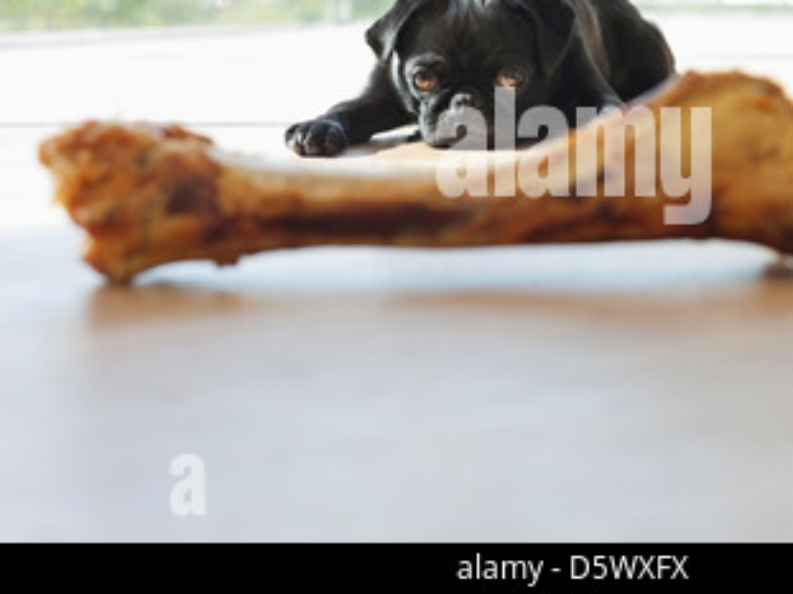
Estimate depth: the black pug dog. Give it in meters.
2.07 m
